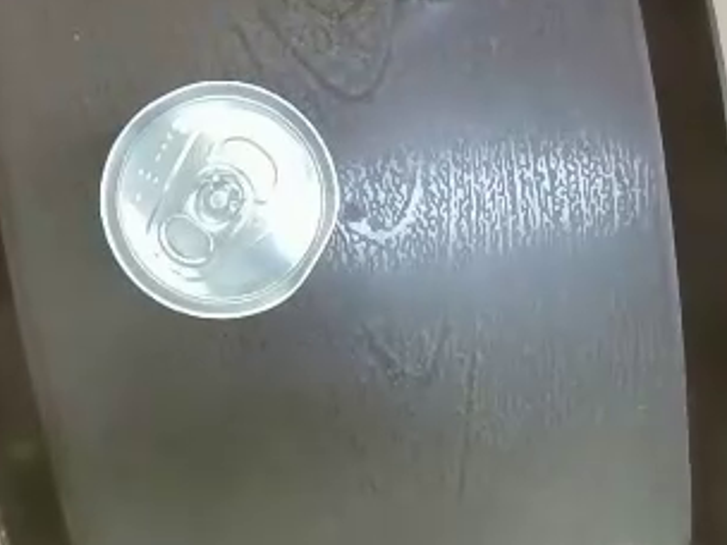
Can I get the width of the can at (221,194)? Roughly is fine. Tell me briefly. In reality, the can at (221,194) is 5 cm wide.
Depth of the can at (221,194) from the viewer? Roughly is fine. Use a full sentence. Relative to the camera, the can at (221,194) sits at a depth of 19 cm.
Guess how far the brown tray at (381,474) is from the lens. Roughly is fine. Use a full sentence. The distance from the camera to the brown tray at (381,474) is 33 cm.
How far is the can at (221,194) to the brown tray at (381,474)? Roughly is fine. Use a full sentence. A straight line from the can at (221,194) to the brown tray at (381,474) would be 17 cm long.
